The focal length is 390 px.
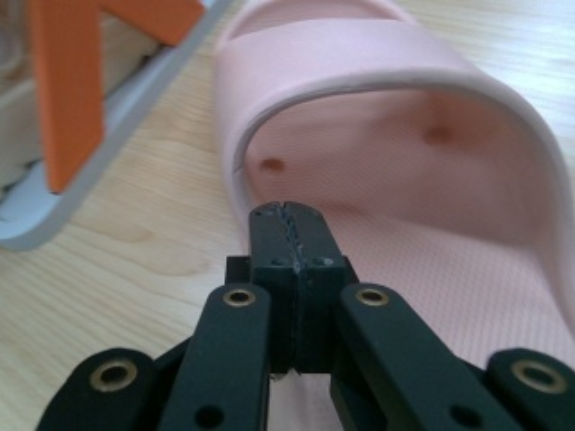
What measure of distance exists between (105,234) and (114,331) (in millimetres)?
47

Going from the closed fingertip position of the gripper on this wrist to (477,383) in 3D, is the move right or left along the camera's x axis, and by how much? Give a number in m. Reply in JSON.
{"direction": "right", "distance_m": 0.027}

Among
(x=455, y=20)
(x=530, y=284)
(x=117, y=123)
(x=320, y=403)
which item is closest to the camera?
(x=320, y=403)

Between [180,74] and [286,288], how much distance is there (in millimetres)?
188

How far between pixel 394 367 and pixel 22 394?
0.153 meters

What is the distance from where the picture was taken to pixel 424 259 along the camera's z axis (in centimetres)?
15.0

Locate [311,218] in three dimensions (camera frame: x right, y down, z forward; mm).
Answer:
(6, 1, 103)

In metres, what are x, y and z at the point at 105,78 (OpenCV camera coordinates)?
(-0.096, -0.072, 0.197)

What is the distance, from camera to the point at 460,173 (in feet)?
0.553

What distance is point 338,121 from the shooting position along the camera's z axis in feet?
0.617

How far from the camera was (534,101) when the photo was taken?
18.9 cm

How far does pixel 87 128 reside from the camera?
176 millimetres

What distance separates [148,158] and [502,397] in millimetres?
180

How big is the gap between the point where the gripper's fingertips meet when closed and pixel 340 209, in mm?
65

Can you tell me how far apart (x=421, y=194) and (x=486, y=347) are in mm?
70

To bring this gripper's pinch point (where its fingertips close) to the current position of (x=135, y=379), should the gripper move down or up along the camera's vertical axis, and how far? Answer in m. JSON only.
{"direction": "down", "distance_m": 0.017}

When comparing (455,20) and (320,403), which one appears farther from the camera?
(455,20)

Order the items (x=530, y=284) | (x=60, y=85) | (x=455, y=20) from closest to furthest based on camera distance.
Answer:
(x=530, y=284) → (x=60, y=85) → (x=455, y=20)

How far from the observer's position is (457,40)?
0.703 ft

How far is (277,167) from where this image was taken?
18.4 cm

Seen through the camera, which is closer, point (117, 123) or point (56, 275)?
point (56, 275)

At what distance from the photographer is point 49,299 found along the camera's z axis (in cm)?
16.1

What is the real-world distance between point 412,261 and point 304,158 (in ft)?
0.221

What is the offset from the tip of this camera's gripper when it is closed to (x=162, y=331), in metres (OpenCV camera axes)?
(-0.047, 0.039, 0.037)

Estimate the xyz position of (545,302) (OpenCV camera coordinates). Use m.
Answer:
(0.078, 0.027, 0.126)

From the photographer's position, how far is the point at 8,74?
15.8 centimetres
